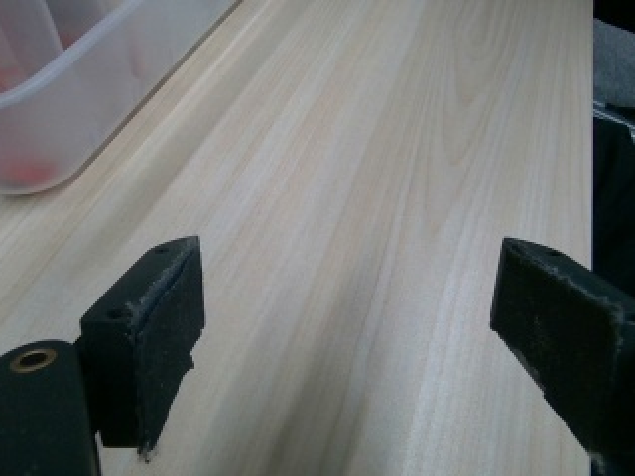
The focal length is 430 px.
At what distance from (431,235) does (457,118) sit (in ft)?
0.230

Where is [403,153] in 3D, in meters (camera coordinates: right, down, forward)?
(0.038, -0.037, 0.191)

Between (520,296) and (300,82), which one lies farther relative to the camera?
(300,82)

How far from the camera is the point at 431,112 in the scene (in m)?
0.207

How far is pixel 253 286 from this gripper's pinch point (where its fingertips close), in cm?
4.8

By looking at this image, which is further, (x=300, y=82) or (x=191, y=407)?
(x=300, y=82)

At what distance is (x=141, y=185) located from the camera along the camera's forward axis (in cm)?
16.0

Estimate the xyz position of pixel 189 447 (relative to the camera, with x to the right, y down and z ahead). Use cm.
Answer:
(-3.7, 6.0, 12.3)

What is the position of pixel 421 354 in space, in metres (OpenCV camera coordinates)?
(0.036, 0.040, 0.148)

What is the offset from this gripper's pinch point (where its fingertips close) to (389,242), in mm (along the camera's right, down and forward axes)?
(20, -6, 54)

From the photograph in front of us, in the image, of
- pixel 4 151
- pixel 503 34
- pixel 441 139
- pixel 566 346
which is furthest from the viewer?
pixel 503 34

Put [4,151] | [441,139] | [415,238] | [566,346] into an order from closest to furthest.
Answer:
[566,346] → [4,151] → [415,238] → [441,139]

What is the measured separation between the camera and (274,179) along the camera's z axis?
0.564 feet

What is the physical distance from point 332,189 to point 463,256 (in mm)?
58

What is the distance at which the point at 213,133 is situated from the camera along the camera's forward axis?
6.99 inches

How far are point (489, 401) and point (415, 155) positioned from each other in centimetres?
10.4

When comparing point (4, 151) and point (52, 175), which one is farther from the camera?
point (52, 175)

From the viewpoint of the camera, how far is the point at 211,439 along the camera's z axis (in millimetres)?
125

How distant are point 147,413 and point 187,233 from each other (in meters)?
0.093

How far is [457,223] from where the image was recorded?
0.178 metres

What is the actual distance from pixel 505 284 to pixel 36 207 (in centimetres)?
15.1

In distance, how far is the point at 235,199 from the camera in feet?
0.539

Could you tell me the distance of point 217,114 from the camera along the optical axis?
183 millimetres

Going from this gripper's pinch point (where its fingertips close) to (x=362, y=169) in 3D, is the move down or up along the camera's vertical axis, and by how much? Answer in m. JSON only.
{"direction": "up", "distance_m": 0.036}

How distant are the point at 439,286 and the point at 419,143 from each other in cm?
6.9

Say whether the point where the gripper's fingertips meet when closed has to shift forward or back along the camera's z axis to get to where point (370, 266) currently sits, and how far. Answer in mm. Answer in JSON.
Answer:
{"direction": "forward", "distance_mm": 48}

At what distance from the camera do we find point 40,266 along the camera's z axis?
0.456 feet
